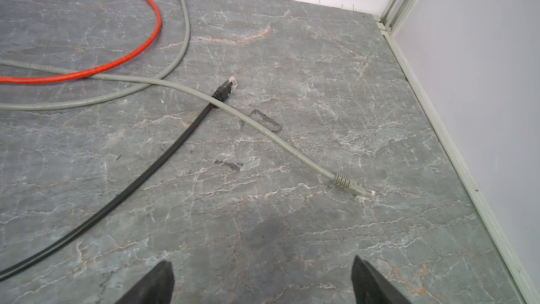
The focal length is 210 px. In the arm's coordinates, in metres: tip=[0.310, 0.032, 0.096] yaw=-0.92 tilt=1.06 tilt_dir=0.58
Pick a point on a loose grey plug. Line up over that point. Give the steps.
Loose grey plug: pixel (351, 187)
Going straight down, the gripper lands at: (246, 285)
Error right in the image ≈ 0.099 m
Error up in the image ≈ 0.077 m
Image right, in the arm's axes = (cos(yaw), sin(yaw)) = (cos(-0.92), sin(-0.92)) = (0.606, -0.796)
Image up, in the arm's axes = (-sin(yaw), cos(yaw)) = (0.796, 0.606)
Move = error right × image right + error up × image up = 0.099 × (0.606, -0.796) + 0.077 × (0.796, 0.606) = (0.121, -0.032) m
Goal = tip + move = (0.310, 0.032) + (0.121, -0.032) = (0.431, 0.000) m
Distance to move = √(0.121² + (-0.032)²) = 0.125 m
Lined up before the move (within 0.02 m)? 0.125 ≥ 0.02, so no
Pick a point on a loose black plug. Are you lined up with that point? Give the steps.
Loose black plug: pixel (225, 88)
Going straight down, the gripper lands at: (246, 285)
Error right in the image ≈ -0.032 m
Error up in the image ≈ 0.182 m
Image right, in the arm's axes = (cos(yaw), sin(yaw)) = (cos(-0.92), sin(-0.92)) = (0.606, -0.796)
Image up, in the arm's axes = (-sin(yaw), cos(yaw)) = (0.796, 0.606)
Move = error right × image right + error up × image up = -0.032 × (0.606, -0.796) + 0.182 × (0.796, 0.606) = (0.125, 0.136) m
Goal = tip + move = (0.310, 0.032) + (0.125, 0.136) = (0.435, 0.168) m
Distance to move = √(0.125² + 0.136²) = 0.185 m
Lined up (within 0.02 m)? 0.185 ≥ 0.02, so no
